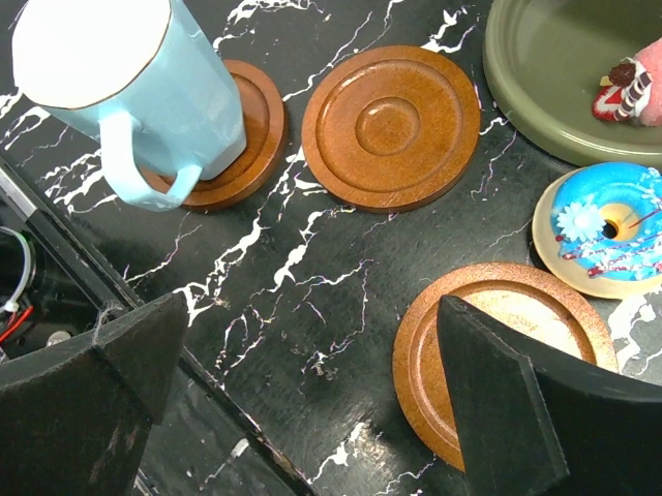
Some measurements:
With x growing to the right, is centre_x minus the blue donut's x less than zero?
yes
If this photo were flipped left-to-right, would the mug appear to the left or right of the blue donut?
right
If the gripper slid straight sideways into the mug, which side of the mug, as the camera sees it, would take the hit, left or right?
right
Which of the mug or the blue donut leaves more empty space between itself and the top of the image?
the blue donut
